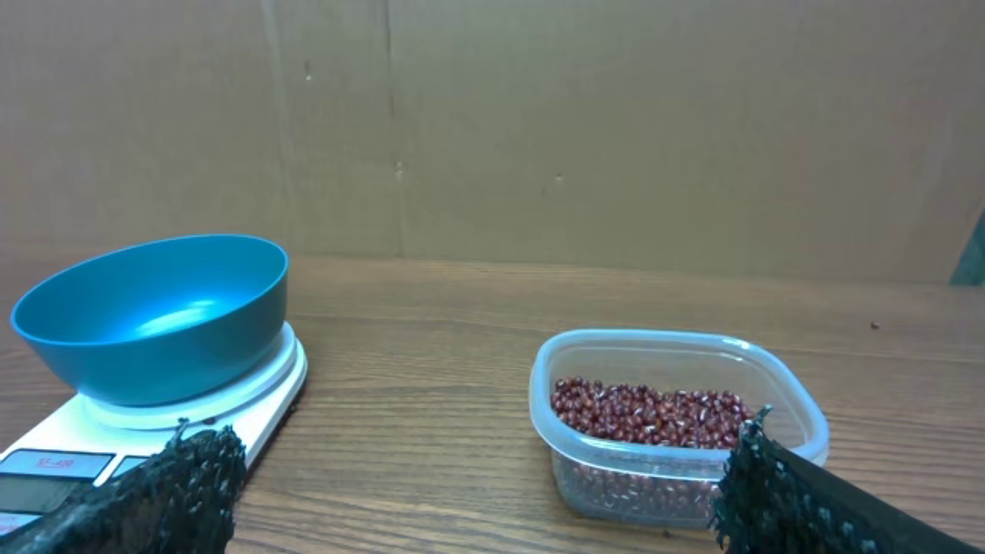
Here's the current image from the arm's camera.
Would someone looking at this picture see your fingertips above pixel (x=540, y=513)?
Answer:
yes
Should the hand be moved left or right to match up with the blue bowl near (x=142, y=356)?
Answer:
left
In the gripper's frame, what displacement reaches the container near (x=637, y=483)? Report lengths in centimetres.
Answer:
7.7 cm right, 13.7 cm down, 12.0 cm forward
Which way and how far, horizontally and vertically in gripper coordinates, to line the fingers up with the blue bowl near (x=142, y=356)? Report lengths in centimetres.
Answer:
20.3 cm left, 9.2 cm down
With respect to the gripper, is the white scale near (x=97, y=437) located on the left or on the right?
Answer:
left
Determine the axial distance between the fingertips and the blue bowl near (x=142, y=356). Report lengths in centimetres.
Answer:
about 17.0 cm
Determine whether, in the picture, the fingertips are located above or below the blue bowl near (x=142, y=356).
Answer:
below
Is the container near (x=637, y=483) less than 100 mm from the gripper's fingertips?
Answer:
no
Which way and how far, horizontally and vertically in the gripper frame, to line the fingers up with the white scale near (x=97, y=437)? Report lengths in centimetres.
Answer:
25.4 cm left, 15.8 cm down
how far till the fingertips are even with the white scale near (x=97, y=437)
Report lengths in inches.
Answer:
about 6.8 in
